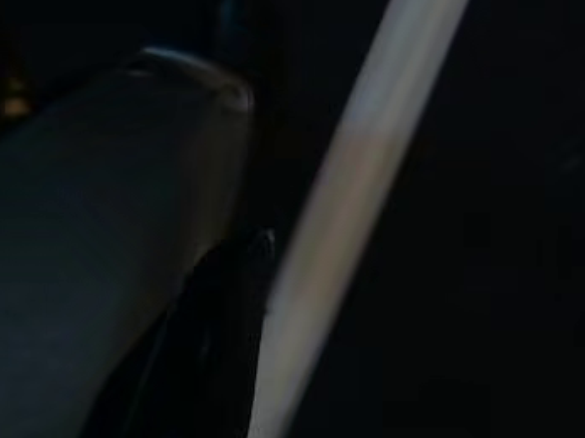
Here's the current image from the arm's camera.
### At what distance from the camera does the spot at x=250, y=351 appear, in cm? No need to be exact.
10 cm

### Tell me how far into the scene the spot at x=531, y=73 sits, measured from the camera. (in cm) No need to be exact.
58 cm

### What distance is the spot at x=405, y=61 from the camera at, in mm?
582 mm

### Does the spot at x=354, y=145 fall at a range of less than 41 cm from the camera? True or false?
false

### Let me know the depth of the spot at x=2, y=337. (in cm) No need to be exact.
12 cm

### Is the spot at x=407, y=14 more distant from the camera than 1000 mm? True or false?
false

